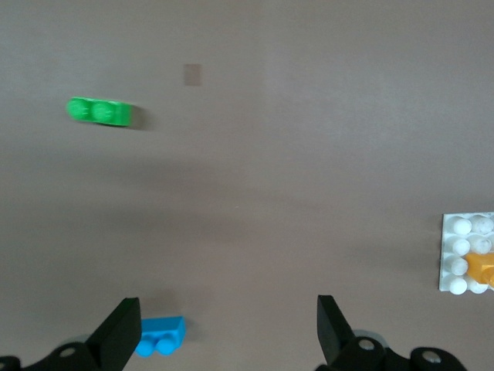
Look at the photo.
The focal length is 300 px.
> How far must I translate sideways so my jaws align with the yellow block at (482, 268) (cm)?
34.4 centimeters to the right
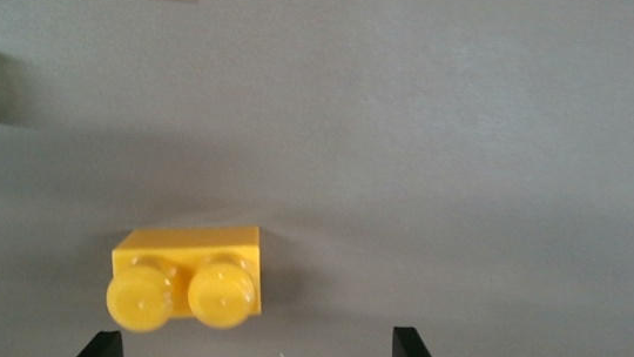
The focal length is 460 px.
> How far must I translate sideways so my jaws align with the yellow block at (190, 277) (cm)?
3.2 centimeters to the left
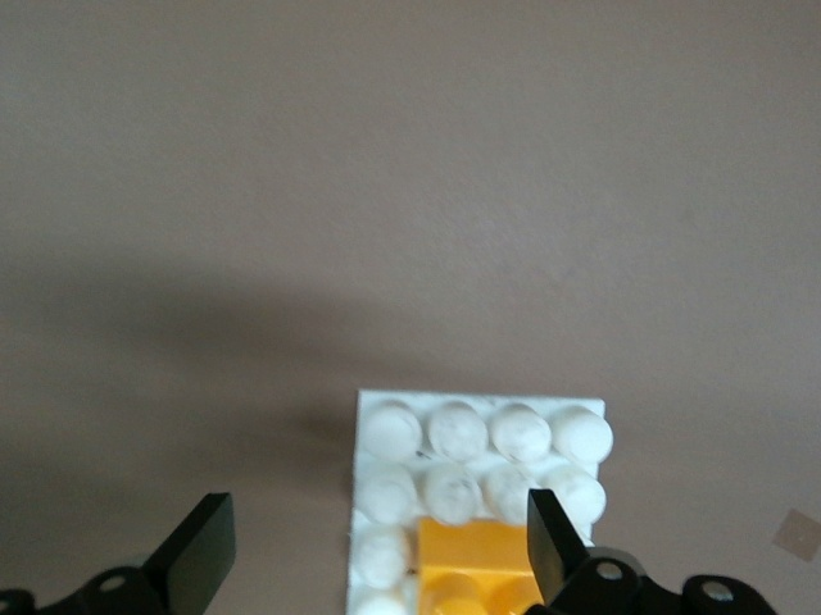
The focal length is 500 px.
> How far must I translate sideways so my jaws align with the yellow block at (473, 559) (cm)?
3.7 centimeters to the right
